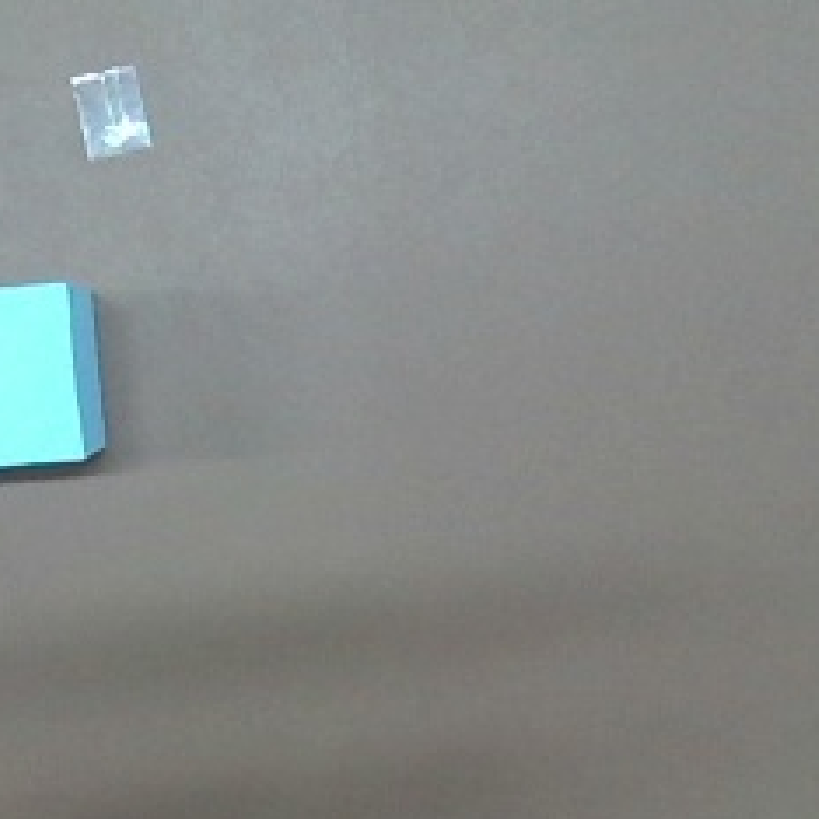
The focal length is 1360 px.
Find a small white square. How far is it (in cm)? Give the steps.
Position in the image: (113, 117)
Endpoints: (103, 70), (121, 156)
Apparent span = sqrt((121 - 103)**2 + (156 - 70)**2) = 88 px
Physical span ~ 3.0 cm
Distance = focal length * physical span / apparent span = 1360 * 3.0 / 88 = 46.4 cm
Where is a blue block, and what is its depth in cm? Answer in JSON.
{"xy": [5, 362], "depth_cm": 46.0}
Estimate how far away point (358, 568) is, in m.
0.525
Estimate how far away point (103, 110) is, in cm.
48.8
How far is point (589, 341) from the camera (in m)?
0.505
